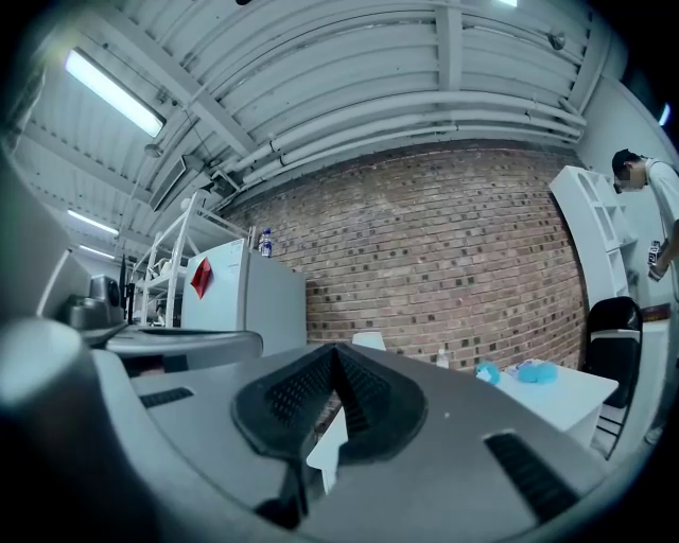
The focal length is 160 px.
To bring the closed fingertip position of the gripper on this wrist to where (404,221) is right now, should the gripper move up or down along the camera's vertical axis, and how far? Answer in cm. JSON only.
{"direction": "up", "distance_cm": 35.3}

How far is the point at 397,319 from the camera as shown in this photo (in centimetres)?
85.9

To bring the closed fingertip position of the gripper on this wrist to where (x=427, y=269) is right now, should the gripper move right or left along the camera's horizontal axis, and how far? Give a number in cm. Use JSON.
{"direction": "right", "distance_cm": 52.6}

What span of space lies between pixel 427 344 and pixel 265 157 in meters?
1.893

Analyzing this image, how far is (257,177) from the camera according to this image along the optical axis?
1310 millimetres

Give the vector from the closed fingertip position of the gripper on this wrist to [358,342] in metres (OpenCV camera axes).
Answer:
(0.103, 0.308, 0.623)

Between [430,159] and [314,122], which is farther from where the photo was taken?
[430,159]

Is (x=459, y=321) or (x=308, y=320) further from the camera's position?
(x=308, y=320)

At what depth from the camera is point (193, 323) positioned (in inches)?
22.34

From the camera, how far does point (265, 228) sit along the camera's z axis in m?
1.397

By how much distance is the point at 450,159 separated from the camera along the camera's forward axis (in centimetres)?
96.8

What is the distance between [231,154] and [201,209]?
98.8cm

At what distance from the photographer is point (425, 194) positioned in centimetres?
97.3

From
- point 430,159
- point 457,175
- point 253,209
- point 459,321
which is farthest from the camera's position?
point 253,209

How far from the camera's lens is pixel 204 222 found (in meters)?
0.936

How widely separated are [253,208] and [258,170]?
1.422 feet

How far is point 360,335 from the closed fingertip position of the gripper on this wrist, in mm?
703

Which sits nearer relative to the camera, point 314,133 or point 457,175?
point 457,175

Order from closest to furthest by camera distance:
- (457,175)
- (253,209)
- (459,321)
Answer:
1. (459,321)
2. (457,175)
3. (253,209)

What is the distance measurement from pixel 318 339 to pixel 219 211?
198.8 centimetres

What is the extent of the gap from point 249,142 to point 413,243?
1732 millimetres

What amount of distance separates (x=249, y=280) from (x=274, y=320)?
23.0cm

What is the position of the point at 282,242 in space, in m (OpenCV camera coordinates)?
(-0.455, -0.204, 1.278)

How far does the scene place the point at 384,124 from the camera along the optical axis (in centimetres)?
93.3

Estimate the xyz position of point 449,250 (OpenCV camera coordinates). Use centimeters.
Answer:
(66.3, -9.7, 84.6)

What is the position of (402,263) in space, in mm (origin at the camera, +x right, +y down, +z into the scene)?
(387, -21, 925)

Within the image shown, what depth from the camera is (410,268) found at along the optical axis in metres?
0.904
